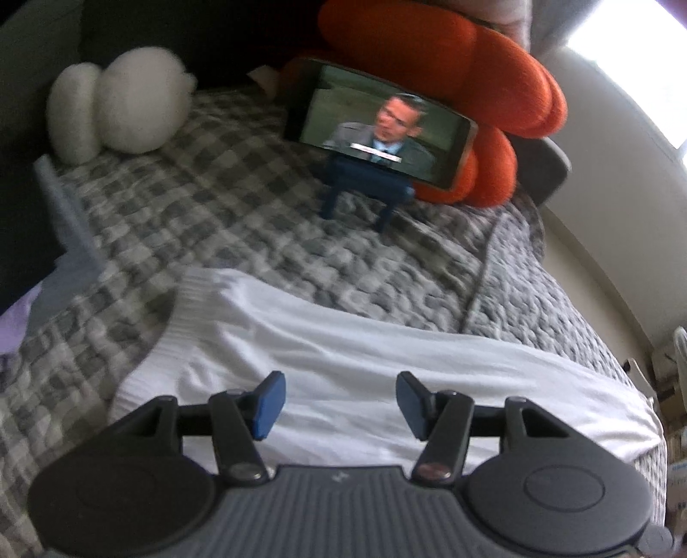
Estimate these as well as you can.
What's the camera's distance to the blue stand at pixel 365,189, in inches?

10 inches

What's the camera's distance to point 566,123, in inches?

52 inches

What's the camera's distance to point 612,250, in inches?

59 inches

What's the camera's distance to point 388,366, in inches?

8 inches

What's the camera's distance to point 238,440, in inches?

3 inches

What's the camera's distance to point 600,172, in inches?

53 inches

